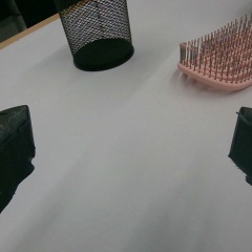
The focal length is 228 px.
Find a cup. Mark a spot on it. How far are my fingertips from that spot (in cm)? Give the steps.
Where the fingertips would meet: pixel (137, 139), depth ≈ 11.2 cm
Cup: pixel (97, 28), depth ≈ 25.1 cm
Forward = object depth - fingertip depth = 25.1 - 11.2 = 13.9 cm
Right of the fingertips ≈ -3.1 cm
Down from the fingertips ≈ -11.4 cm
Distance = √(forward² + right² + down²) = √(13.9² + (-3.1)² + (-11.4)²) = 18.2 cm
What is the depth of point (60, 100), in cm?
25.0
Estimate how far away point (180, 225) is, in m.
0.129
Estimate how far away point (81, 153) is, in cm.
18.5
